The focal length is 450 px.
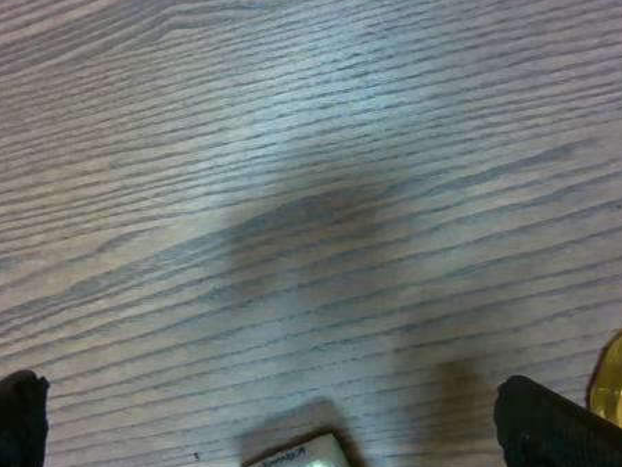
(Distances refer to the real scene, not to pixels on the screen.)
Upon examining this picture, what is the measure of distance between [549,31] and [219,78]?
0.131m

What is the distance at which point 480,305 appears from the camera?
19.6 centimetres

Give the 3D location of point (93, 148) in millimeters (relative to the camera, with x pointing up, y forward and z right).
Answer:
(38, 196, -98)

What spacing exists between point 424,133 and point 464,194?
0.099 ft

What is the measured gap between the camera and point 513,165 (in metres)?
0.186

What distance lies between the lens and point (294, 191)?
0.193 meters

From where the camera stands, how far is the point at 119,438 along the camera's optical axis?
0.218 m

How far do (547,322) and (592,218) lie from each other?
4.6 cm

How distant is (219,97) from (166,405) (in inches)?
5.76

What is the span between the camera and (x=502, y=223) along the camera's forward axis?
190 mm

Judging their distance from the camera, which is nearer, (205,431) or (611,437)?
(611,437)

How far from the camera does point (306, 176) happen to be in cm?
19.2

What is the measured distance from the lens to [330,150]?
0.623ft

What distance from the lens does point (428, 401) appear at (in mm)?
204

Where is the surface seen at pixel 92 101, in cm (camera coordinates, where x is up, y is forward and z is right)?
(5.9, 19.3, -9.7)

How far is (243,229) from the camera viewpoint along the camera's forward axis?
197mm

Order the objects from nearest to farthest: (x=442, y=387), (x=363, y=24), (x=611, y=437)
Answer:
(x=611, y=437)
(x=363, y=24)
(x=442, y=387)

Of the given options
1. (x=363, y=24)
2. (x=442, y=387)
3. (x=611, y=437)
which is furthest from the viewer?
(x=442, y=387)

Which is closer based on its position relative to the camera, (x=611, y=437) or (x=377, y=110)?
(x=611, y=437)

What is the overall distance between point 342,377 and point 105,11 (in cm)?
19.1

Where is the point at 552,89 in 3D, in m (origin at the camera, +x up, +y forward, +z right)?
(0.056, 0.181, 0.094)

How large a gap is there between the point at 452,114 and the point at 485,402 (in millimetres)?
125
